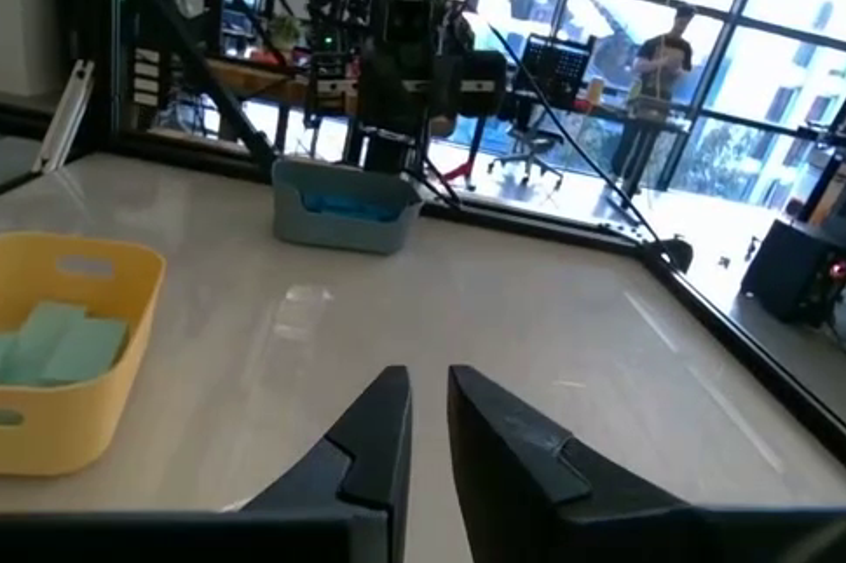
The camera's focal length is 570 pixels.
Operator: How wide is the blue bin from the gripper's point of view, in cm?
Robot: The blue bin is approximately 14.2 cm in width.
Operator: please estimate depth for the blue bin
Report lengths in cm.
Robot: The camera is separated from the blue bin by 61.1 cm.
